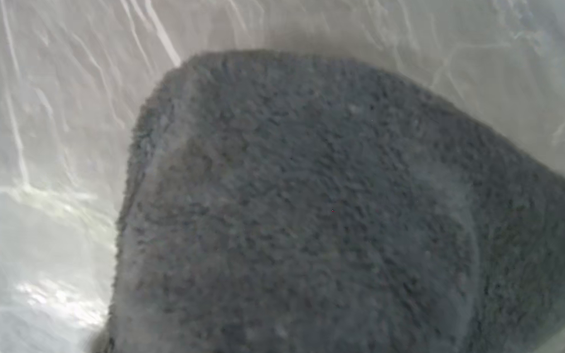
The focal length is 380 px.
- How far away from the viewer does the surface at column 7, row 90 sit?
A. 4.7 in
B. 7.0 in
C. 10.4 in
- A
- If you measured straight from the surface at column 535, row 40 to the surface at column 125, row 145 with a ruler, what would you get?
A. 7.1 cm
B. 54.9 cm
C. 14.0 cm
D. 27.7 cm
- C
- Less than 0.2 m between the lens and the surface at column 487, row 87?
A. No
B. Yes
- B
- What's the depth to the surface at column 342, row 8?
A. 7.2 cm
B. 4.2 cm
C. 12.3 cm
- C
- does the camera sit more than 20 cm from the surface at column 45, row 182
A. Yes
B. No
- B
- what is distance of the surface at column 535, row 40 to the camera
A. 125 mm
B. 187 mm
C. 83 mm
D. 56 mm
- A
